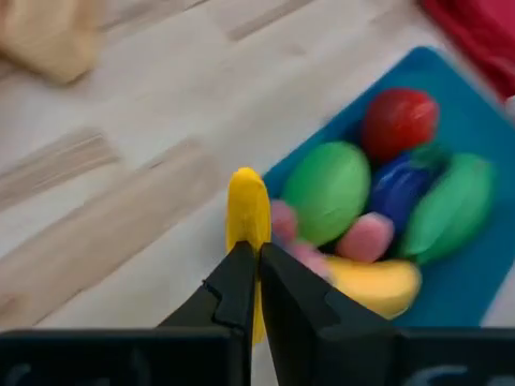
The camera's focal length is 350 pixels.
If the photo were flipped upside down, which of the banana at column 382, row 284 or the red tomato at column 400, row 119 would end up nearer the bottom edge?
the red tomato
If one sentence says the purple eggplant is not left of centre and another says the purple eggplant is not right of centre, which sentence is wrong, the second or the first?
the second
